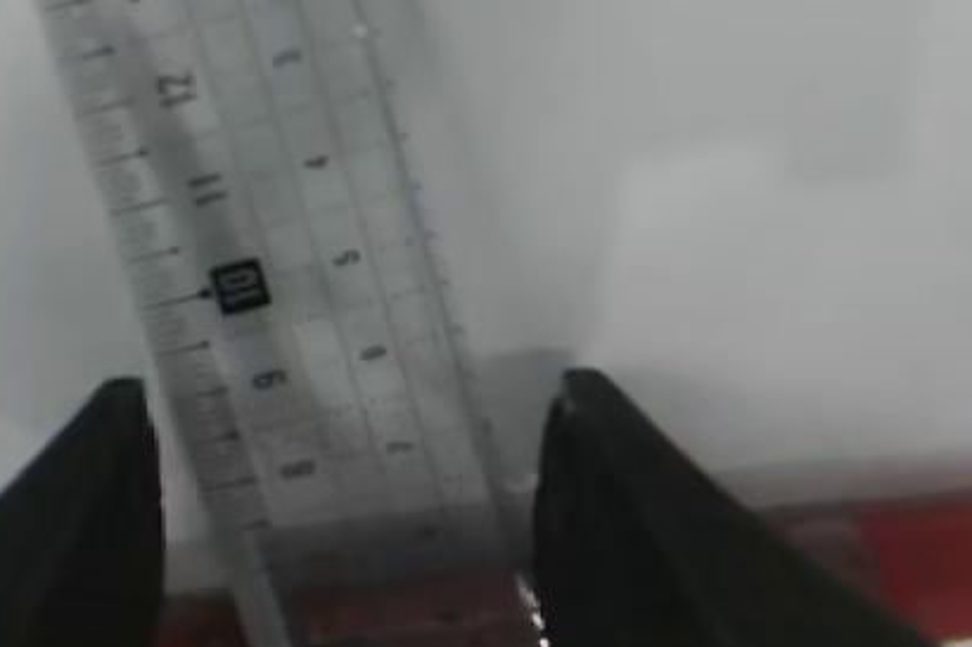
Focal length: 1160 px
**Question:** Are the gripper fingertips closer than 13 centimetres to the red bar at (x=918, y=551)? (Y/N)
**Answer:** Y

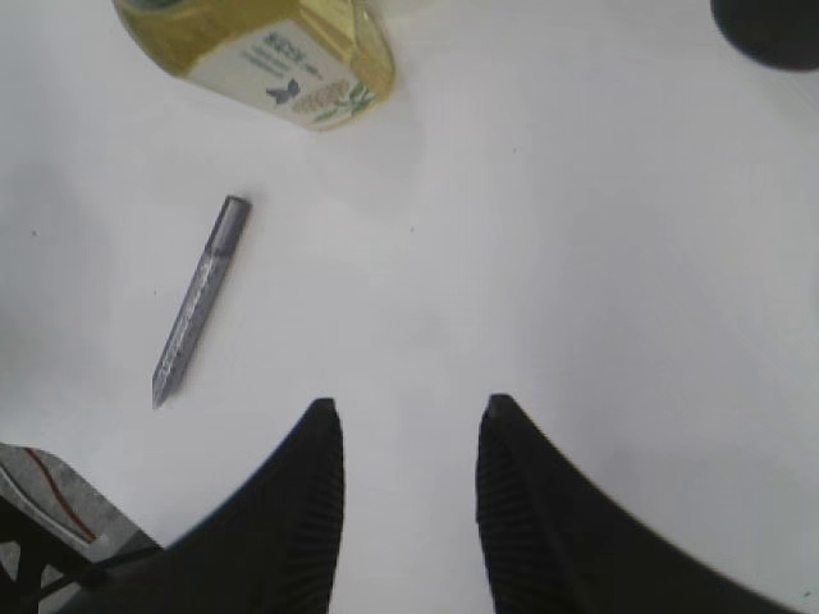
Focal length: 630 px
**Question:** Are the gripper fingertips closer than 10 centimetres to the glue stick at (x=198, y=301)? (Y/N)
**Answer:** N

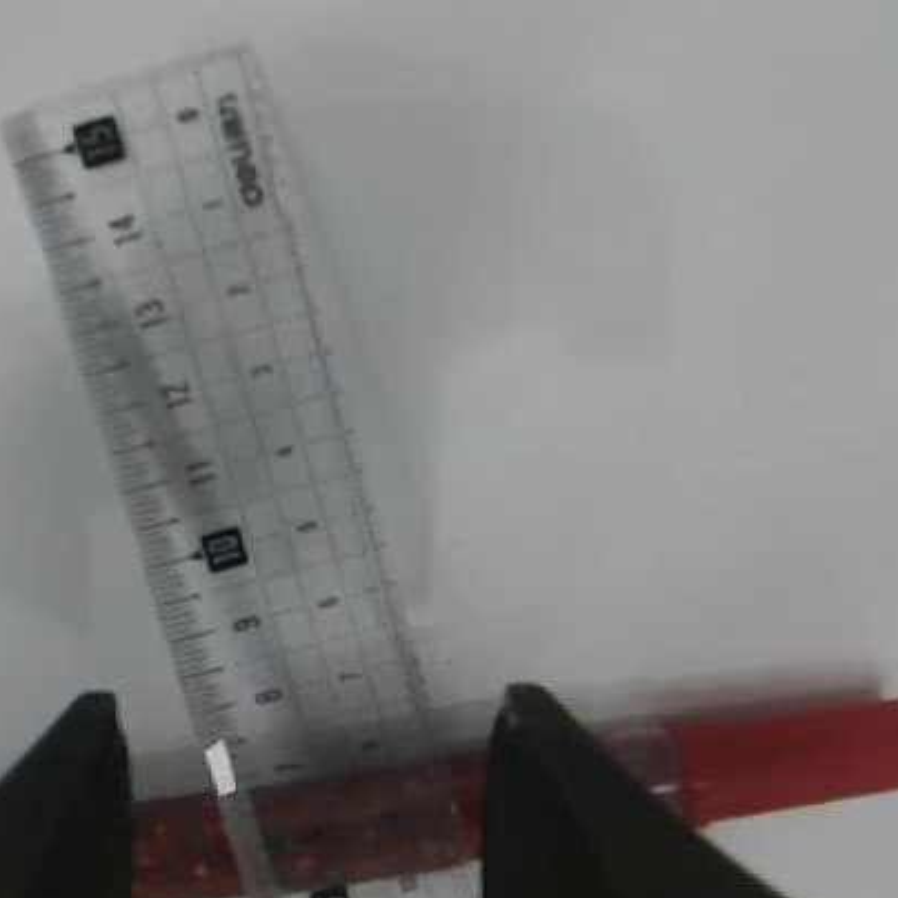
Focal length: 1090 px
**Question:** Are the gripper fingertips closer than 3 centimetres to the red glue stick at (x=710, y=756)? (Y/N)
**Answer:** N

